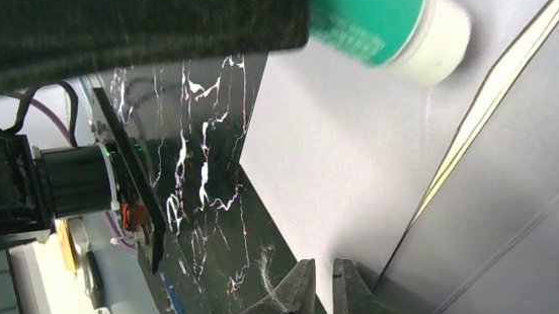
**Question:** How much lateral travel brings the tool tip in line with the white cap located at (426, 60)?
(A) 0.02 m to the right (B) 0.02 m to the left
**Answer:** A

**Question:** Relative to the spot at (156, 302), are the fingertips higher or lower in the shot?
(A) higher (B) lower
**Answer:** A

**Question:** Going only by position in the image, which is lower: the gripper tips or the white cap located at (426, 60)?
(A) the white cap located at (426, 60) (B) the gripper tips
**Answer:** B

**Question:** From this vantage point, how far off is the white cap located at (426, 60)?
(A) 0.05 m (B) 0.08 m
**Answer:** B

